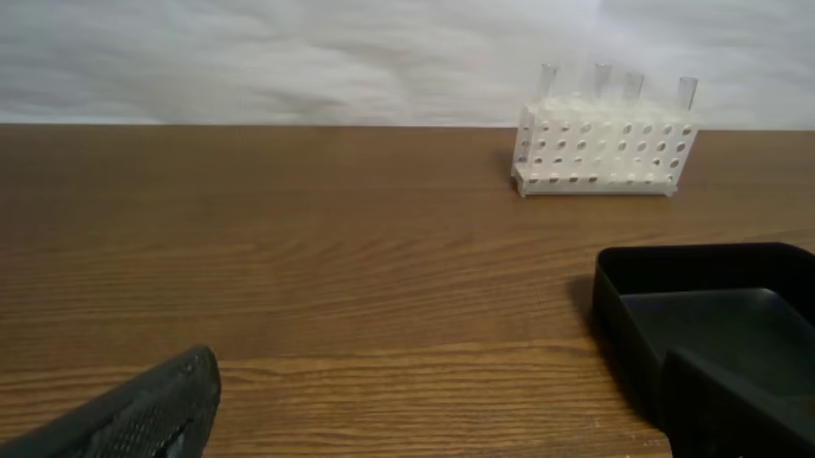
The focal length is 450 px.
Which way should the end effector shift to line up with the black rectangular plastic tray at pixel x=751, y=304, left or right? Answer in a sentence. Measured against the claw, the black rectangular plastic tray lies right.
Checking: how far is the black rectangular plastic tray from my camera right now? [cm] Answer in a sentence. From the viewpoint of this photo, the black rectangular plastic tray is 35.4 cm away.
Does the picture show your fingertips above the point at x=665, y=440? Yes.
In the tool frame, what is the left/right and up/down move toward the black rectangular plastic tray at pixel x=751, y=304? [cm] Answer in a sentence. To line the gripper up with the black rectangular plastic tray at pixel x=751, y=304 in its own frame, it should move 24.4 cm right and 15.0 cm down.
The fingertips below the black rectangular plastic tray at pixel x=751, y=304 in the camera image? Yes.
